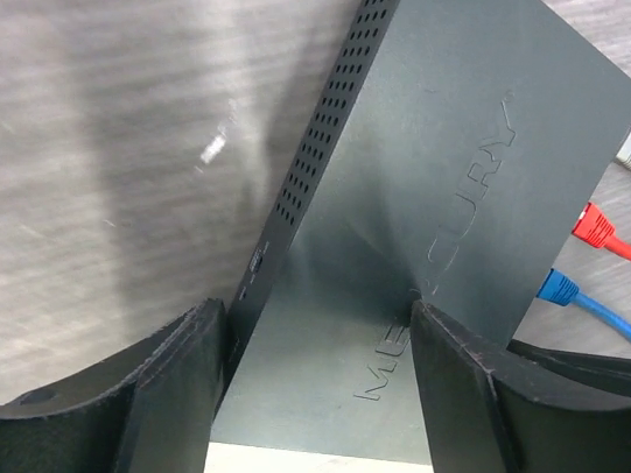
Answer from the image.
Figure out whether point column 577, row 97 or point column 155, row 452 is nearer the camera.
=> Point column 155, row 452
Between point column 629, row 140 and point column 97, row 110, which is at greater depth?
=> Point column 629, row 140
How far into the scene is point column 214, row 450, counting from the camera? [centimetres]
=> 17.2 cm
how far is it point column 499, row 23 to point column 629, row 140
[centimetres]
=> 10.4 cm
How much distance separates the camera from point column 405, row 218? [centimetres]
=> 13.6 cm
